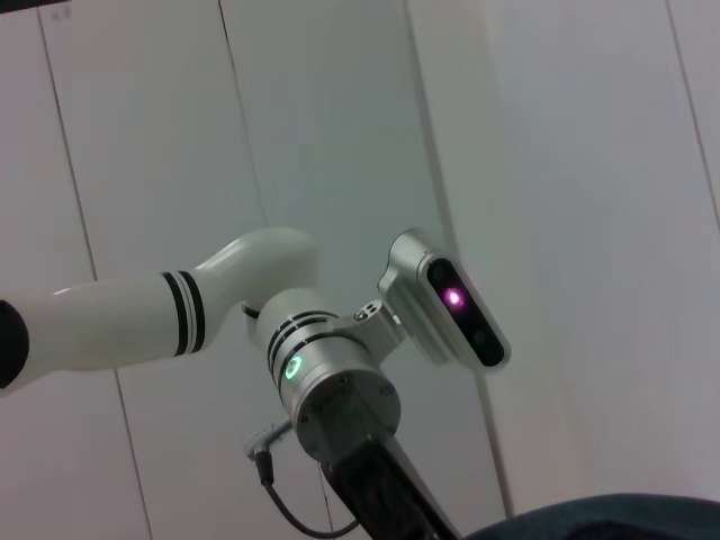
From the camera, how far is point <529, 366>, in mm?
Its depth is about 1141 millimetres.

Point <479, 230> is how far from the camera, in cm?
The camera is 124 centimetres from point <479, 230>.

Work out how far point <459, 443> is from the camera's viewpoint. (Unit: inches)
57 inches or so.

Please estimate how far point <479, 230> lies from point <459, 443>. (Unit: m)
It's about 0.49 metres.

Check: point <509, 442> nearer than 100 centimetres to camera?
No

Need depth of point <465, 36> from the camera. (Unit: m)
1.14 metres.

